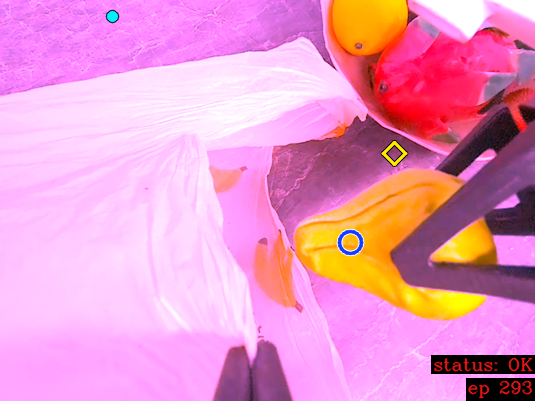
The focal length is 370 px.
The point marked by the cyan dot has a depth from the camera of 37.1cm.
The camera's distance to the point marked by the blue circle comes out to 19.6cm.
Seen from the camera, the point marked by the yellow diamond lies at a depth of 38.6cm.
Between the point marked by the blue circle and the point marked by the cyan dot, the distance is 33.7cm.
